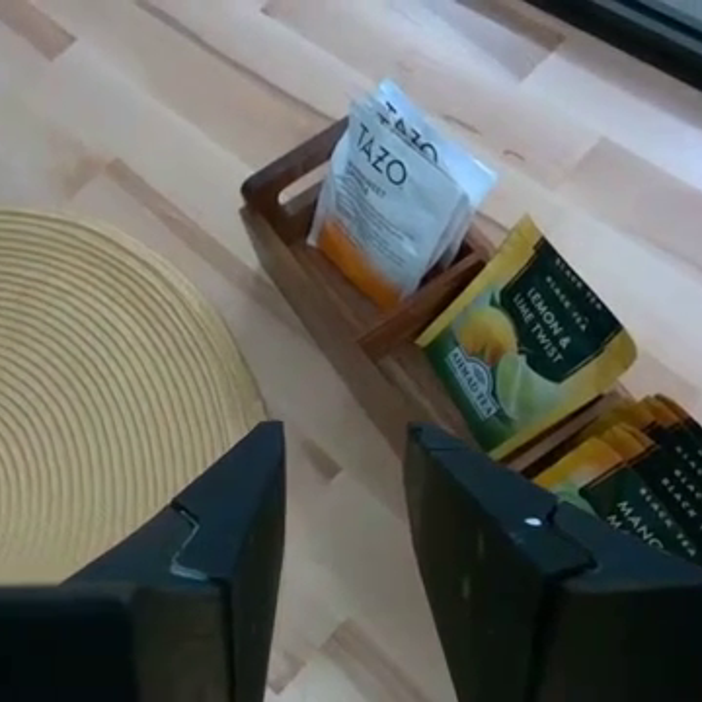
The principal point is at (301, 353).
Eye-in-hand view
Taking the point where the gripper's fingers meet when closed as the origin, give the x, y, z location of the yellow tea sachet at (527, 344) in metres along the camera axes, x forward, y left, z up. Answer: (0.134, -0.078, 0.019)
